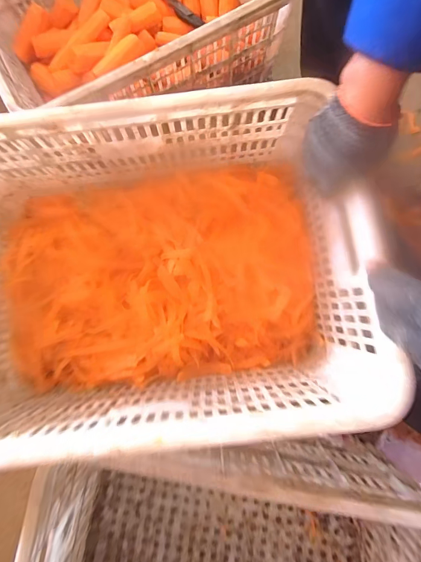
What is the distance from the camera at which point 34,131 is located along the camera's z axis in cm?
42.9

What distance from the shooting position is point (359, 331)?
1.550 ft

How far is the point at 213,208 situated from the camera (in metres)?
0.600

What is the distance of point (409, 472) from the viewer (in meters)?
0.603

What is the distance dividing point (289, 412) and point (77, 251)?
44.4 cm

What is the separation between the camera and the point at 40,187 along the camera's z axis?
0.629 meters

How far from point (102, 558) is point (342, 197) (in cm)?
75.8

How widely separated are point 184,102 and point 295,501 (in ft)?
1.643

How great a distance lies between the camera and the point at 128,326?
61.8 centimetres

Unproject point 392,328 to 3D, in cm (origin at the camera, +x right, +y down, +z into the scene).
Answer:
(12.5, 2.7, 24.6)

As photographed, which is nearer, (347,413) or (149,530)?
(347,413)

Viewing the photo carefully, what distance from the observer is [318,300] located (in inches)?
24.07

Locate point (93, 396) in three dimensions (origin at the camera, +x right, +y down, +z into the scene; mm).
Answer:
(-197, 178, 591)

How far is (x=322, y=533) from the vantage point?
69.6 cm

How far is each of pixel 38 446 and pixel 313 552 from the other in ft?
1.816

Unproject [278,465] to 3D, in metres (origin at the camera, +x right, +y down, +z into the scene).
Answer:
(0.096, 0.252, 0.543)

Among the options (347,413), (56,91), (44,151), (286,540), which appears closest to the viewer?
(347,413)

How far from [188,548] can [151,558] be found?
0.221 ft

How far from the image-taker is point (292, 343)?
0.661 metres

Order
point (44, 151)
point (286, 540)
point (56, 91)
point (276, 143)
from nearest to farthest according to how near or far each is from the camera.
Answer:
point (44, 151), point (276, 143), point (56, 91), point (286, 540)

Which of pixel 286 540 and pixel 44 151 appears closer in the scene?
pixel 44 151

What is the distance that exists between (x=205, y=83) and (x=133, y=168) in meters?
0.225
